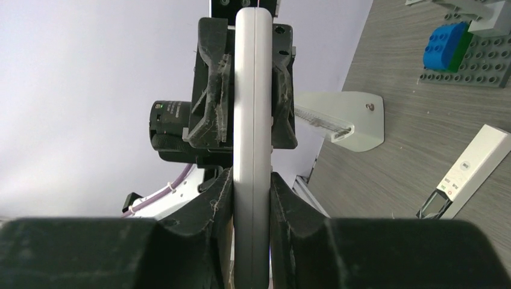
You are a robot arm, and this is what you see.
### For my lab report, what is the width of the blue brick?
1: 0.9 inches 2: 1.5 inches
2

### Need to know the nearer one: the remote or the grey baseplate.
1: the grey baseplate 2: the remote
2

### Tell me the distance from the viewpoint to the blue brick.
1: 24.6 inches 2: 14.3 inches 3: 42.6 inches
2

